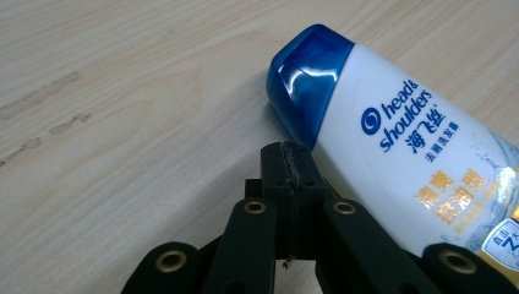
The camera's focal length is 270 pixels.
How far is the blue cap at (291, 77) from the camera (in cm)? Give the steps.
Real span ~ 2.9 cm
Edges: (270, 69), (330, 92)
Span in pixels = sqrt((330 - 270)**2 + (92 - 69)**2) = 64 px
Depth = focal length * real span / span in pixels = 270 * 2.9 / 64 = 12.2 cm
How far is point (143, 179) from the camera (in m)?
0.12
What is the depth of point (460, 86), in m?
0.15
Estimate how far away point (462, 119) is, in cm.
10.2
